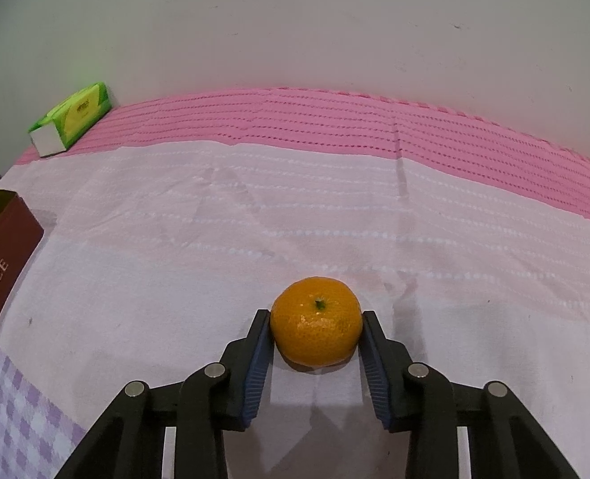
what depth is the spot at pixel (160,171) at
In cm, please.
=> Looks like 21.5 cm.
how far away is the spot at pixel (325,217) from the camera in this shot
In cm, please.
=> Its depth is about 16.7 cm.
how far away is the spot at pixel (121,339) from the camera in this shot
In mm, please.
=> Estimated at 119 mm.
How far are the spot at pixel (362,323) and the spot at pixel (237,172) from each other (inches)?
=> Just about 5.9 in.
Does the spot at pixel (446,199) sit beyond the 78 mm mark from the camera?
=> Yes.
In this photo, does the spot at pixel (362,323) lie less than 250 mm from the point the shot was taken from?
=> Yes.
